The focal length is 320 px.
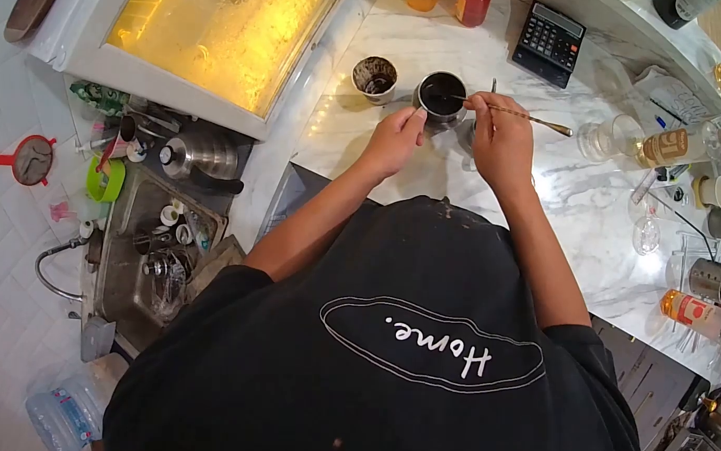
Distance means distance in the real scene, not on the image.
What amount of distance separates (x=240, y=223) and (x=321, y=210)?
30.1 cm

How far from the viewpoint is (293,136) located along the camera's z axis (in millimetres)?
625

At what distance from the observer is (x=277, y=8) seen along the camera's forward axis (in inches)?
16.36

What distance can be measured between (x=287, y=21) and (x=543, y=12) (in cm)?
51.4

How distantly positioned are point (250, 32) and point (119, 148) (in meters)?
0.490

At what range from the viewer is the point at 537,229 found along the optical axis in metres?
0.343

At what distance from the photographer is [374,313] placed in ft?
0.694

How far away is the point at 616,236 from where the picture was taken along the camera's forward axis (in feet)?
1.717

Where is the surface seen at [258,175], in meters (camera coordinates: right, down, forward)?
(-0.213, -0.105, 0.644)

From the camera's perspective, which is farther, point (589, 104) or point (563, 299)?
point (589, 104)

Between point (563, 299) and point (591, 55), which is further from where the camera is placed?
point (591, 55)

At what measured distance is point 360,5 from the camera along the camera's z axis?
1.924ft

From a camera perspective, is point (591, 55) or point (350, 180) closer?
point (350, 180)

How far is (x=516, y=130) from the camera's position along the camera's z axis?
0.319 meters

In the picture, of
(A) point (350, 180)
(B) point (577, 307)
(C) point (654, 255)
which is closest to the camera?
(B) point (577, 307)

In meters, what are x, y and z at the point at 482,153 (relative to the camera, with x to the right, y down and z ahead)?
(0.143, -0.085, 0.353)

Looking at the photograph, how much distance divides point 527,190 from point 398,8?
0.500 metres

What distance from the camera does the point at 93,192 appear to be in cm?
65.9

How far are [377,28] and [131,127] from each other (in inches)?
23.50

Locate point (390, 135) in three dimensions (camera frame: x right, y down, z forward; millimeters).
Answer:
(41, -127, 439)

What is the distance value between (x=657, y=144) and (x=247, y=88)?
0.789 m

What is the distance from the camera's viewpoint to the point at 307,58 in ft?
1.908

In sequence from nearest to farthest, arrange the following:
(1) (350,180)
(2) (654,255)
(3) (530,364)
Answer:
(3) (530,364) < (1) (350,180) < (2) (654,255)
